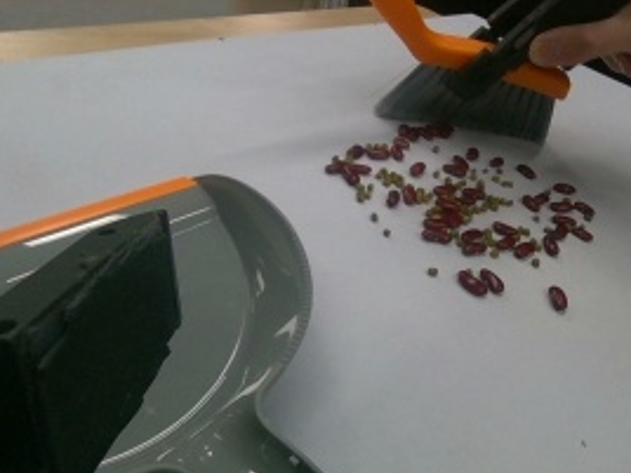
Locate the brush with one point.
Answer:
[453,67]

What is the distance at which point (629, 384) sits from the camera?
8.63 inches

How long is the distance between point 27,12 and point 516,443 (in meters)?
1.560

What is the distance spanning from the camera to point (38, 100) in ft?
1.087

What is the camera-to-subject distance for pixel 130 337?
0.257 ft

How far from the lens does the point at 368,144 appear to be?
0.349 metres

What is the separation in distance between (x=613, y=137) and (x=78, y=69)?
44.3cm

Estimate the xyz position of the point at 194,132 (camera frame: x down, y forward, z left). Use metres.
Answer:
(-0.066, 0.330, 0.075)

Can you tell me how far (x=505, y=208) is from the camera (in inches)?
12.51

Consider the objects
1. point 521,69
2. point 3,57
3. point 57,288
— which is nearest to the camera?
point 57,288

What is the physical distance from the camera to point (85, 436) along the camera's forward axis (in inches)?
2.71

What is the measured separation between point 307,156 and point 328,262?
0.098m

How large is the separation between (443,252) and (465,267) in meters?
0.014

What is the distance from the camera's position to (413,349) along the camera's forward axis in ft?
0.721

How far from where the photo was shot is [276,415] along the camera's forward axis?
0.620 ft

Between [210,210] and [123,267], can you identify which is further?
[210,210]

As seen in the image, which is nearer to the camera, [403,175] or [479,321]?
[479,321]

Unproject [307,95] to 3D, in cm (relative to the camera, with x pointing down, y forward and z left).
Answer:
(-11.1, 39.8, 0.5)
